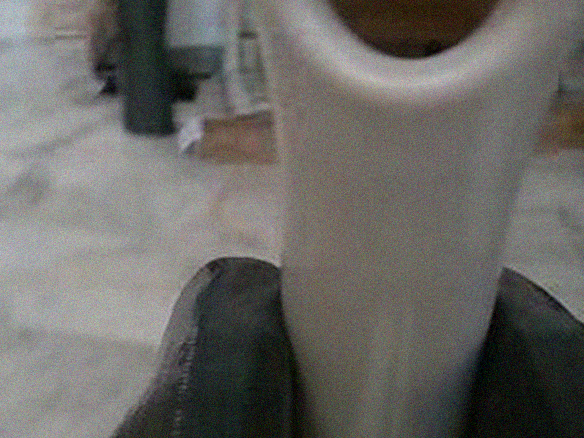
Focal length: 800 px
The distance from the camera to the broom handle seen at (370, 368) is 0.075m.
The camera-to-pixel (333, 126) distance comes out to 0.062m.
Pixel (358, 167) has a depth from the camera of 0.063m.
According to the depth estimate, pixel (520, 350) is 0.078m from the camera.
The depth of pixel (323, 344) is 0.076m.
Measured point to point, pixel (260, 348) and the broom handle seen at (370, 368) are 0.011m apart.
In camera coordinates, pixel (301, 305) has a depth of 0.075m.
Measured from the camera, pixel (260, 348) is 0.073m away.
